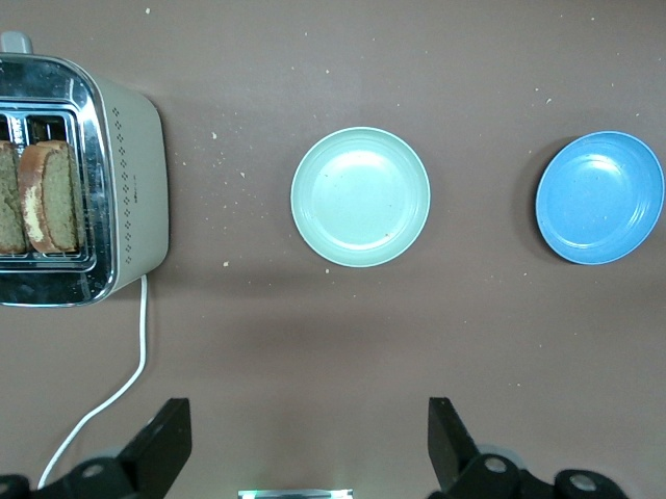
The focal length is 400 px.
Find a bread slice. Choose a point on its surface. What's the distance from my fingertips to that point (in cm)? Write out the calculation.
Where the fingertips would meet: pixel (310, 406), depth ≈ 16.4 cm
Bread slice: pixel (45, 168), depth ≈ 35.7 cm
Ahead = object depth − fingertip depth = 35.7 − 16.4 = 19.3 cm
Right of the fingertips ≈ -25.0 cm
Down from the fingertips ≈ -13.8 cm
Total distance = √(ahead² + right² + down²) = √(19.3² + (-25.0)² + (-13.8)²) = 34.5 cm
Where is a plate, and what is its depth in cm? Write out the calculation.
Pixel: (359, 187)
Opposite edges: (360, 127), (360, 266)
Size in the image = 266 − 127 = 139 px
Physical size ≈ 19.9 cm
Distance = focal length × physical size ÷ size in the image = 400 × 19.9 ÷ 139 = 57.3 cm
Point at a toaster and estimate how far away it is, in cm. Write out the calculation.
Pixel: (52, 101)
Opposite edges: (84, 70), (84, 304)
Size in the image = 304 − 70 = 234 px
Physical size ≈ 23.5 cm
Distance = focal length × physical size ÷ size in the image = 400 × 23.5 ÷ 234 = 40.2 cm
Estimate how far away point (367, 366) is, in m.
0.648
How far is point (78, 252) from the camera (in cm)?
41.1
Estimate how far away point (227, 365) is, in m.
0.634
